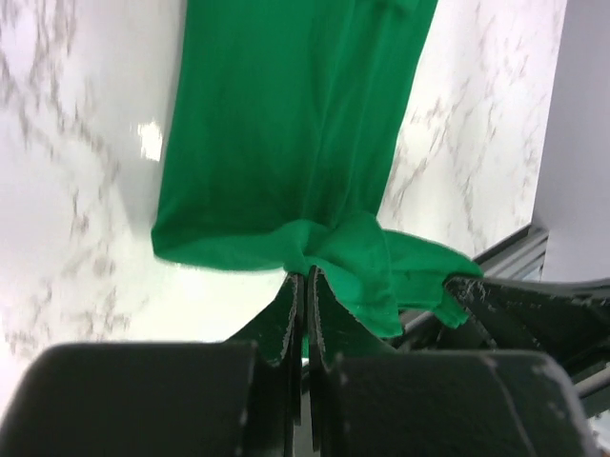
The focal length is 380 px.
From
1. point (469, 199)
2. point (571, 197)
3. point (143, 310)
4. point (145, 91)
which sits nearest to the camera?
point (145, 91)

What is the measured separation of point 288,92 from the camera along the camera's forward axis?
25.7 centimetres

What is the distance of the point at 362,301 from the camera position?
0.684 ft

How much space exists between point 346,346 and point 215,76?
0.676 feet

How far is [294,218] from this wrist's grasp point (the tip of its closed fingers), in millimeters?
145

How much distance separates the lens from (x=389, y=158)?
1.113 feet

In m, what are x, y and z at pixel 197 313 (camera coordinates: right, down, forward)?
(-0.085, 0.064, 0.282)

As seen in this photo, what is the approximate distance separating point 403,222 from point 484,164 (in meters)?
0.154

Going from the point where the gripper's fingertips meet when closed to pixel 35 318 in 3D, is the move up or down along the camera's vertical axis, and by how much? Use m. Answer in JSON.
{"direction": "down", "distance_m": 0.034}

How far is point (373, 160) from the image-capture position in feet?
1.080

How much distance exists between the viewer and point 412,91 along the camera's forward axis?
0.351m

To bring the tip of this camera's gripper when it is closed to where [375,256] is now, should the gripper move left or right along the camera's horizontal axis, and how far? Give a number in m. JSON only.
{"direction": "right", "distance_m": 0.039}

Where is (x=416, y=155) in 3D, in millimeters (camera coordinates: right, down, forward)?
(108, -76, 382)

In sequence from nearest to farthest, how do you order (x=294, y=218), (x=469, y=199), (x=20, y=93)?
1. (x=20, y=93)
2. (x=294, y=218)
3. (x=469, y=199)

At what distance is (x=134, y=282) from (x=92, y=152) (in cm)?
8.7

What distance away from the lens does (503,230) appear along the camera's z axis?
1.813ft

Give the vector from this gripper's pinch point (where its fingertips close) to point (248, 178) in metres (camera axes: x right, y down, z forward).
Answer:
(-0.042, -0.055, 0.117)

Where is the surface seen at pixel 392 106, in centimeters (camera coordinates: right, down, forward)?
(7.2, -10.9, 32.6)

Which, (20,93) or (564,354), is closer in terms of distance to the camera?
(20,93)

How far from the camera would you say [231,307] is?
0.980 ft

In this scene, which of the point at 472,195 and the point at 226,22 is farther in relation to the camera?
the point at 472,195

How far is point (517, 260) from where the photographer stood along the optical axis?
1.977 feet

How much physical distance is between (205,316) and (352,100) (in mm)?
204

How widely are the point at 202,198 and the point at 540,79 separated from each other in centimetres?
48.4

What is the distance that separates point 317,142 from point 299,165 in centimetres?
2.2

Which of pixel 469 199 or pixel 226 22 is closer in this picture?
pixel 226 22

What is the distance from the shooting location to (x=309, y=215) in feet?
0.983
